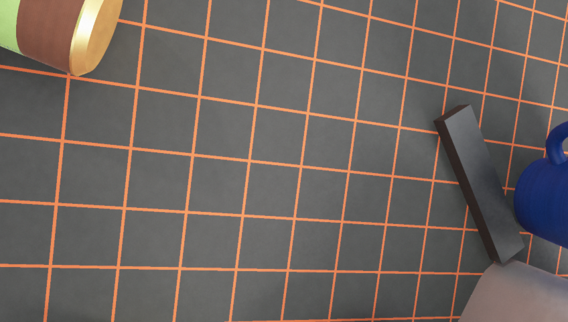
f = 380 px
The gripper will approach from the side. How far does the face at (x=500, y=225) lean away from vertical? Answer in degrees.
approximately 90 degrees
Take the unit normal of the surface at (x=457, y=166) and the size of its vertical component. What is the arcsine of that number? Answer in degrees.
approximately 0 degrees
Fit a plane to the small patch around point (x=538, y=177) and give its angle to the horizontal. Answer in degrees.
approximately 83 degrees
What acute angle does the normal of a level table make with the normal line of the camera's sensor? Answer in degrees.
approximately 18 degrees
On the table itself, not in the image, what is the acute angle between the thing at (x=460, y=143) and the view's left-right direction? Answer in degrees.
approximately 62 degrees
